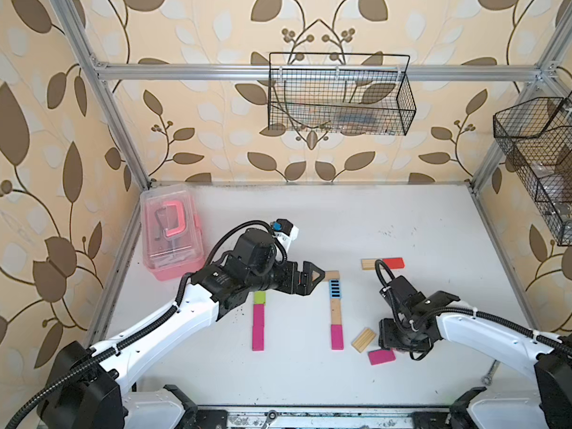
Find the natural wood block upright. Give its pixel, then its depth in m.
(335, 303), 0.935 m
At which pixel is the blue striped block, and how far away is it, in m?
(336, 288), 0.956 m
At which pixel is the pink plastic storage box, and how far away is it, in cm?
(172, 242), 96.9 cm
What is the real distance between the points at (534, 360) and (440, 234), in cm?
67.4
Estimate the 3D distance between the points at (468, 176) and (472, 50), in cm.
47.3
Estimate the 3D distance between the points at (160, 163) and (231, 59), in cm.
47.2
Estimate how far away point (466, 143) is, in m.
1.118
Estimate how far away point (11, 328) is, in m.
0.684
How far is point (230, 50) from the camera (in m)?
0.905
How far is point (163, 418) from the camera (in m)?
0.602
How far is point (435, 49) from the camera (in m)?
0.899
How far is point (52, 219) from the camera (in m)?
0.800
